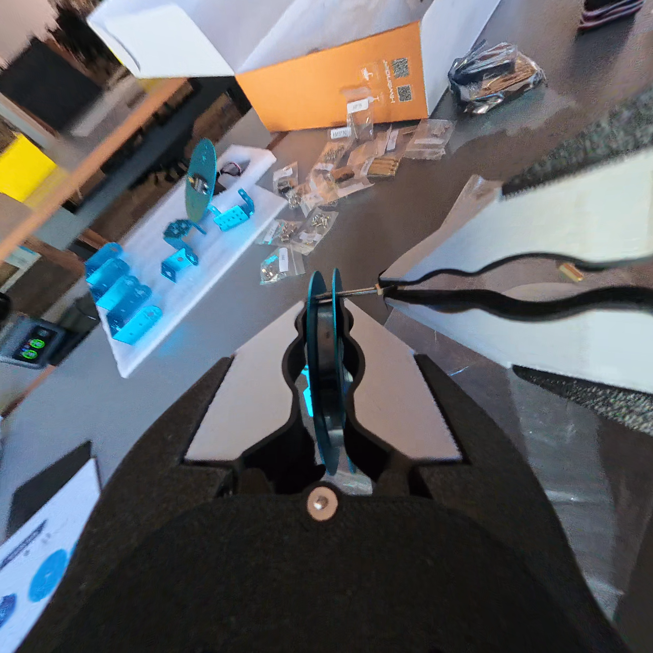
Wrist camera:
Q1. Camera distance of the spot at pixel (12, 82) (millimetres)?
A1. 1337 millimetres

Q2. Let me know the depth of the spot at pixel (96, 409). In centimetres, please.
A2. 34.9 centimetres

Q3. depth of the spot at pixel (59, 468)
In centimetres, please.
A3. 32.9 centimetres

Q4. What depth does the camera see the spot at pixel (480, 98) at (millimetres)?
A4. 278 millimetres

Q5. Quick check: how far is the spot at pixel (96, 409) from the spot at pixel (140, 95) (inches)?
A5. 44.5 inches

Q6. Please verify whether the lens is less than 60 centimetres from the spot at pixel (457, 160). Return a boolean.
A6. true

